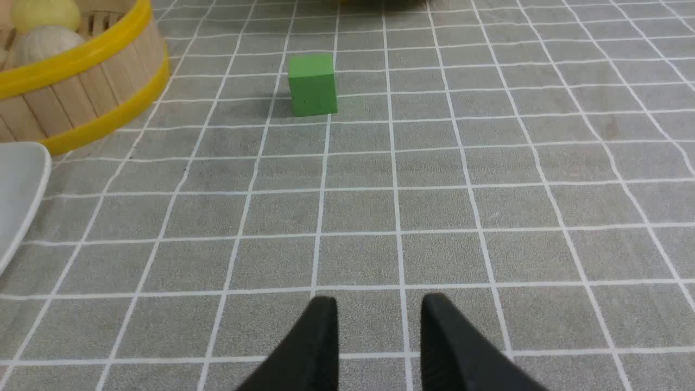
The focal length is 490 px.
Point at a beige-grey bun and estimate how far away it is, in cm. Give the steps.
Pixel: (46, 41)
Opposite edges: (16, 52), (74, 31)
Apparent span = sqrt((74 - 16)^2 + (52 - 31)^2) = 62 px
True span ≈ 4.7 cm
Distance = focal length * true span / apparent span = 490 * 4.7 / 62 = 37.1 cm
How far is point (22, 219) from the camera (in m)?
0.296
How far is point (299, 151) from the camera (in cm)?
36.2
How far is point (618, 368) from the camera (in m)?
0.229
